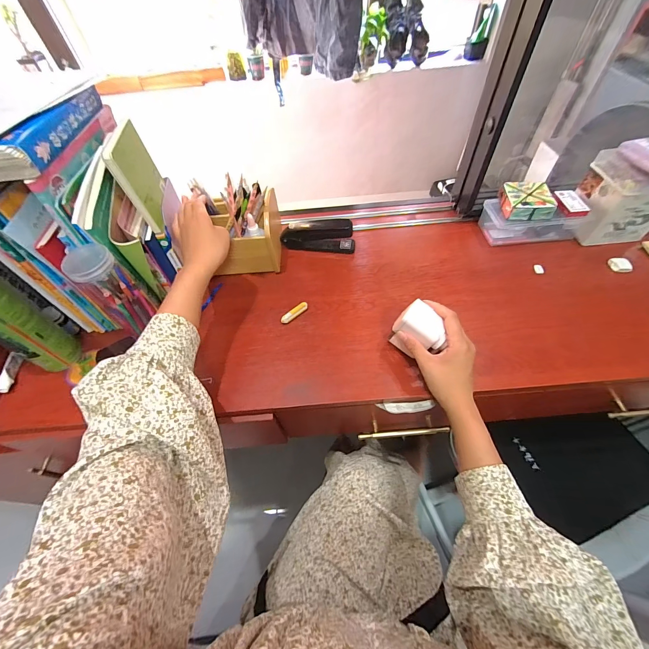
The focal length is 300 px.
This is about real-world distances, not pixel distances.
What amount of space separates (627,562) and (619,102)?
1313mm

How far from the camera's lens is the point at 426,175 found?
1926mm

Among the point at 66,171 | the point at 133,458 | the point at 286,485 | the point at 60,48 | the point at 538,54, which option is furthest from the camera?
the point at 538,54

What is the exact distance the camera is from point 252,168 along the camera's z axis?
6.151 feet

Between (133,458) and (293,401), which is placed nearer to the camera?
(133,458)

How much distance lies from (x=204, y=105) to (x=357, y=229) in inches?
61.17

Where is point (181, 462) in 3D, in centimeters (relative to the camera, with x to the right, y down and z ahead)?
(-17.0, 16.3, 35.6)

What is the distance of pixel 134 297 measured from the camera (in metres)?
0.431

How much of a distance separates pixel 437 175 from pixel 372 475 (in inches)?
76.23

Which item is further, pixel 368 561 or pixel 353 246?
pixel 353 246

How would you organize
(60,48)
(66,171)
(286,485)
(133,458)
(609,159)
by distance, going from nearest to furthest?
(133,458) → (66,171) → (609,159) → (286,485) → (60,48)

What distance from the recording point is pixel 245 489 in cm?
105.4

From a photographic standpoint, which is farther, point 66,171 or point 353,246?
point 353,246

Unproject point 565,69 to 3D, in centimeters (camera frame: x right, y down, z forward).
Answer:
(120.7, -127.8, 150.4)

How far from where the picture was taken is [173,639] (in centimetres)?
26.7

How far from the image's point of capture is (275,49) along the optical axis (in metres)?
1.117

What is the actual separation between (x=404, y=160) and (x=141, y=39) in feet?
4.920

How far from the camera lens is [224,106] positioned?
5.409 ft

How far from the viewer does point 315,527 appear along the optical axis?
0.506m

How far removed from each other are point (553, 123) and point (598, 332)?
1.727 m

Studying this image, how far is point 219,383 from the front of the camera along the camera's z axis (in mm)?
486

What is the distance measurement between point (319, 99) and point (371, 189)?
599 millimetres

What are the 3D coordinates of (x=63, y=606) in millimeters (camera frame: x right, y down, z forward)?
(-152, 164, 175)
